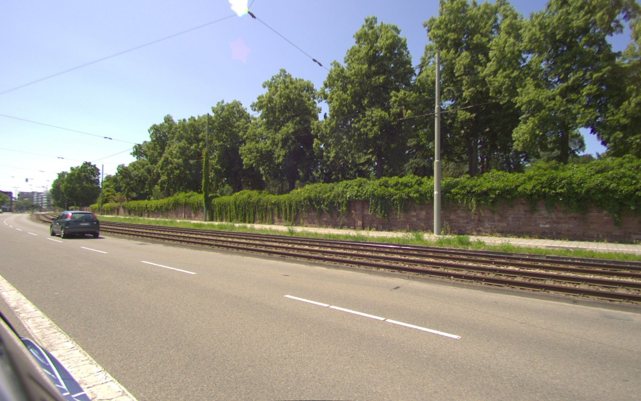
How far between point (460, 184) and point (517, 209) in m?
2.94

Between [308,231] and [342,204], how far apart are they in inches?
207

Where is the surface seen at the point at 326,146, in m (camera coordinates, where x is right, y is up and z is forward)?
(0.99, 4.76, 31.07)

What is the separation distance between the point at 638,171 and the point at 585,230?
9.83 ft

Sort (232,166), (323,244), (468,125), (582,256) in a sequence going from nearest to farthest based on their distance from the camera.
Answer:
(582,256) < (323,244) < (468,125) < (232,166)

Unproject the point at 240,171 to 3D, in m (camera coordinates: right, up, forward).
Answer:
(-9.41, 3.37, 41.61)

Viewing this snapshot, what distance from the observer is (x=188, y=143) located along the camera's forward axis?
4951cm

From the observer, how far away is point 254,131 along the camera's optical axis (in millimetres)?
35648

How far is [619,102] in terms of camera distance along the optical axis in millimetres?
15500

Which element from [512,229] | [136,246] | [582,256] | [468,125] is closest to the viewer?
[582,256]

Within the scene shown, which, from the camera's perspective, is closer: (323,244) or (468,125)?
(323,244)

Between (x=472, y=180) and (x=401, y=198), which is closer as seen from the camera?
(x=472, y=180)

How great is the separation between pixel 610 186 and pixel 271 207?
2258 centimetres

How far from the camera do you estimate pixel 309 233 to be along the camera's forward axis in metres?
18.1

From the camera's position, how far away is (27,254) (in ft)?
31.4

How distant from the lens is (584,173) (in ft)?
47.4

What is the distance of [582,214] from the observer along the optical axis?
14999mm

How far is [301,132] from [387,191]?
14.5 m

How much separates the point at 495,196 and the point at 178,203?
3924 cm

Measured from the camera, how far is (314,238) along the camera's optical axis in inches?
658

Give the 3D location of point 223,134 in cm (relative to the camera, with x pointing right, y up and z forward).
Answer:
(-1154, 788, 4182)

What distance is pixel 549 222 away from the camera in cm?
1571

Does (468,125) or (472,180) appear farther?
(468,125)
